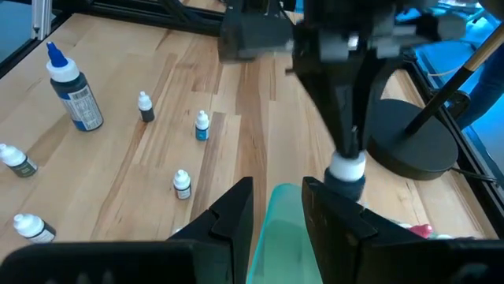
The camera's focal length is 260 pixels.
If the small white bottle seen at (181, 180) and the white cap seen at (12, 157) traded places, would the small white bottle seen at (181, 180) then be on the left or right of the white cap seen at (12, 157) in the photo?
left
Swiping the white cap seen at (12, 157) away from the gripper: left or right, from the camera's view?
left
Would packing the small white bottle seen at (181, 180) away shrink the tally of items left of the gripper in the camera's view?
yes
